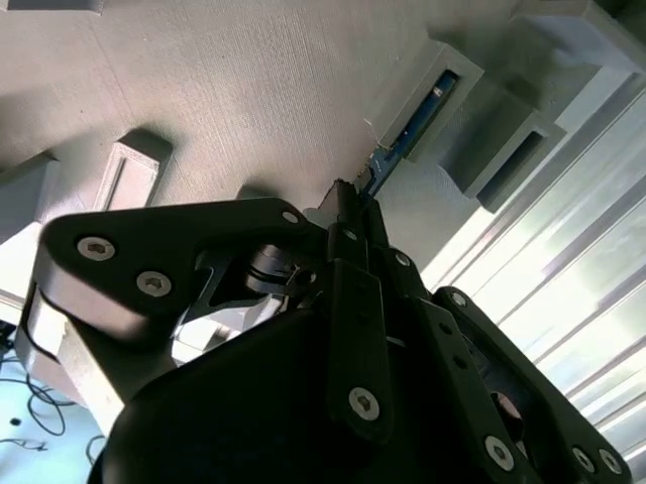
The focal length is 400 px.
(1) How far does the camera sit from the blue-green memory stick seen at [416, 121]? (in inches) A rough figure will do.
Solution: roughly 5in
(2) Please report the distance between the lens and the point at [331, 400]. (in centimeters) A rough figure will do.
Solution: roughly 6cm
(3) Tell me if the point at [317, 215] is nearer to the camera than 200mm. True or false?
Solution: true
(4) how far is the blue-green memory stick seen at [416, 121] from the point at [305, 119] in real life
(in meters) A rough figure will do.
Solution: roughly 0.04m
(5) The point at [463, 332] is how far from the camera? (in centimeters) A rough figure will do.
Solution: roughly 12cm
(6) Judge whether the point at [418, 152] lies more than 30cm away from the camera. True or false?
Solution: false
